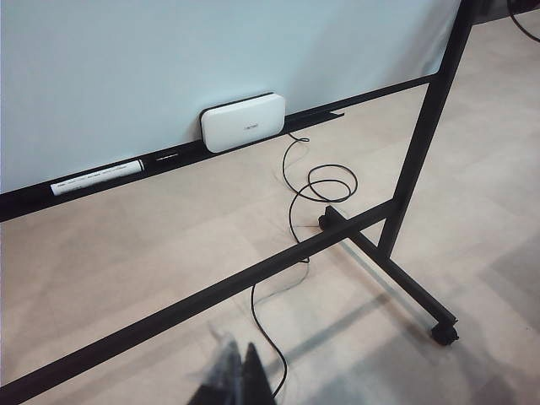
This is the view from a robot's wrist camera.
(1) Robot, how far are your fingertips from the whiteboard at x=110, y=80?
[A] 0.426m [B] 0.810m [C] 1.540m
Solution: A
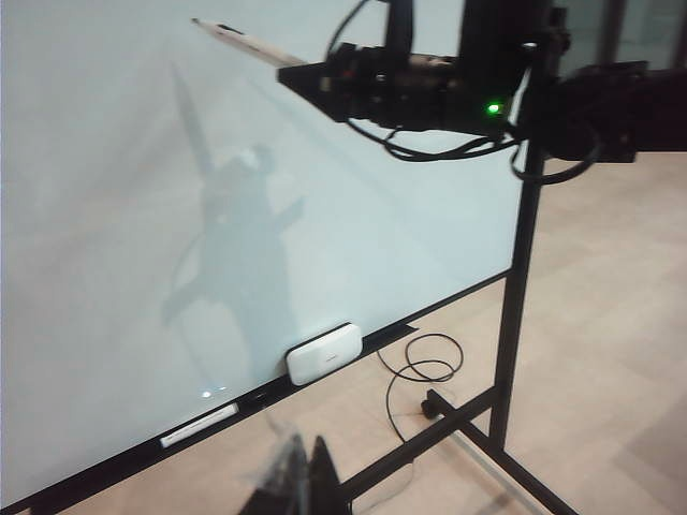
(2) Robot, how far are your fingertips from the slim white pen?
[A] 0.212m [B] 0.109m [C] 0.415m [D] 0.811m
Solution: C
